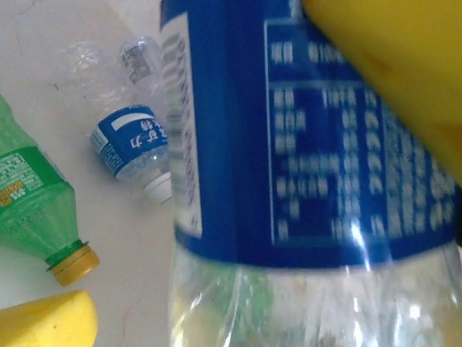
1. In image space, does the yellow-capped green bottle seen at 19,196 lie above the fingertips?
yes
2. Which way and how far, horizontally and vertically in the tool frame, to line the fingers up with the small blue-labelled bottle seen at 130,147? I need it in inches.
left: 4.6 in, down: 1.4 in
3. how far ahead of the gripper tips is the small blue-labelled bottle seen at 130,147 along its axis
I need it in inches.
8.5 in
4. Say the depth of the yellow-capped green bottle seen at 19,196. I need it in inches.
8.7 in
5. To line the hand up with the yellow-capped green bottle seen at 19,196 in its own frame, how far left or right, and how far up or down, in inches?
left: 6.1 in, down: 1.3 in
